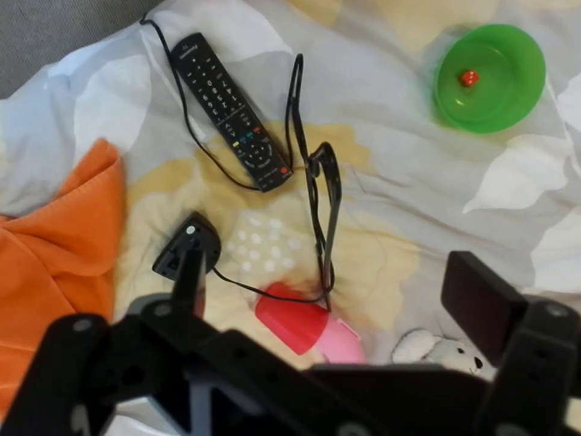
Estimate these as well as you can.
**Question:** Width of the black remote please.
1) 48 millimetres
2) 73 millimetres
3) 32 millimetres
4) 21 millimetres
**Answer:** 1

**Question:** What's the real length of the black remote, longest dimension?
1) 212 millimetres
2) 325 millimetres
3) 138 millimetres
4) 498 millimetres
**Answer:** 1

